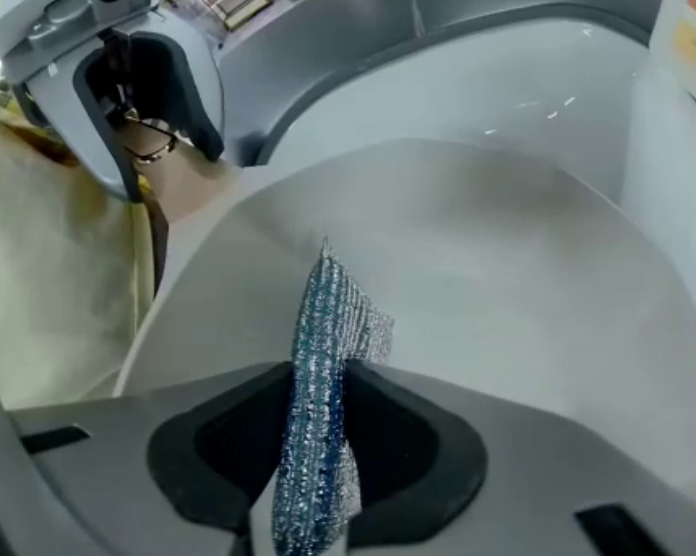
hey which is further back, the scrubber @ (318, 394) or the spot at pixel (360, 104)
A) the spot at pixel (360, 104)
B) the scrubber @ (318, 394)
A) the spot at pixel (360, 104)
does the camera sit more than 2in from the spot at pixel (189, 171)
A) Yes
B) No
A) Yes
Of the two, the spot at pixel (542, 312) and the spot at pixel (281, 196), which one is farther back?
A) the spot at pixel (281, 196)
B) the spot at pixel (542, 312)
B) the spot at pixel (542, 312)
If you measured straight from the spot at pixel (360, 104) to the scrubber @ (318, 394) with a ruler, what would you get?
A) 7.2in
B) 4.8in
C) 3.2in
A) 7.2in
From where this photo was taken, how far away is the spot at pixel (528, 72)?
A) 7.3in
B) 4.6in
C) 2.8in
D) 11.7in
B) 4.6in
